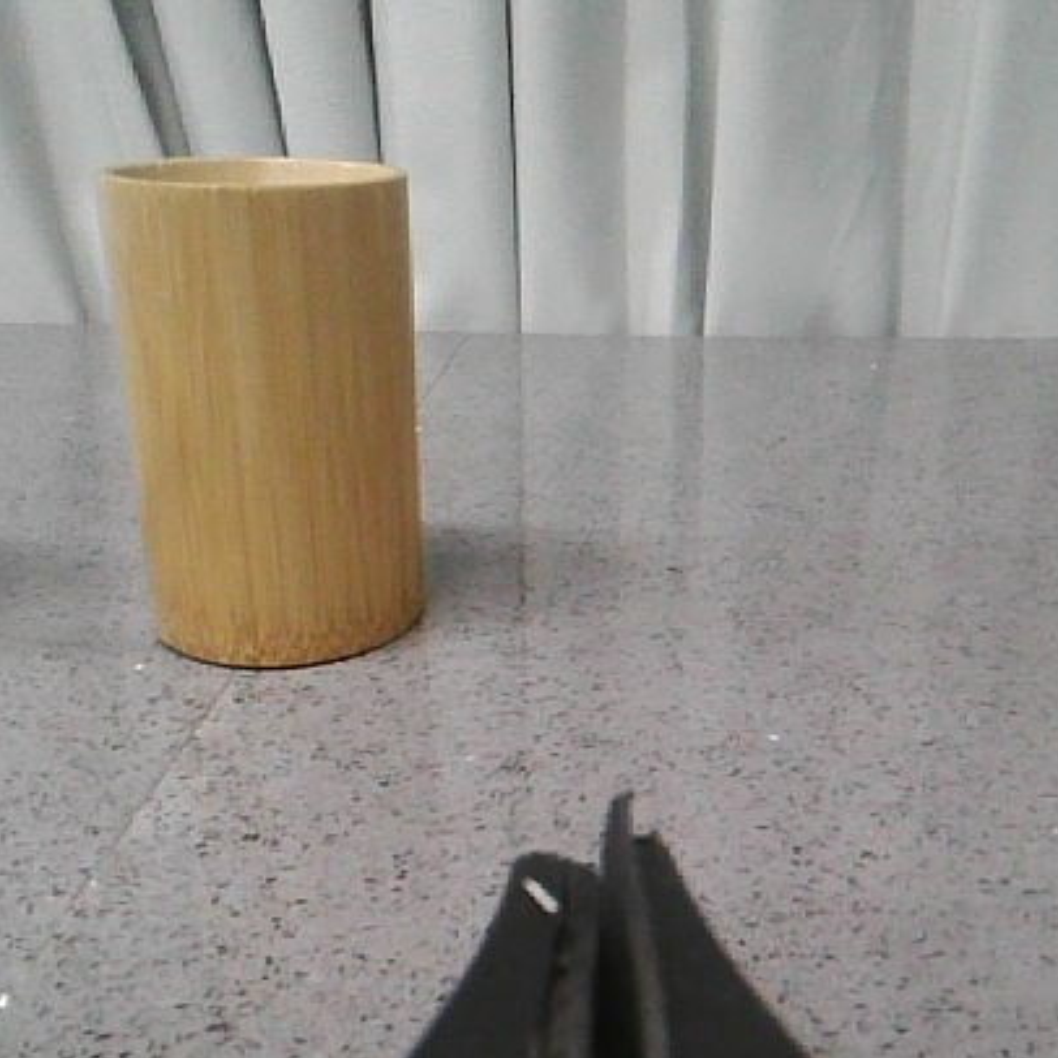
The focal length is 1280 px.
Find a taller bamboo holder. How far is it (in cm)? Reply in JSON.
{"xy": [261, 272], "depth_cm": 31.9}
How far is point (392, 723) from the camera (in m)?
0.335
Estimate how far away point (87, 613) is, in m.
0.398
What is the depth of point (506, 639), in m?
0.381
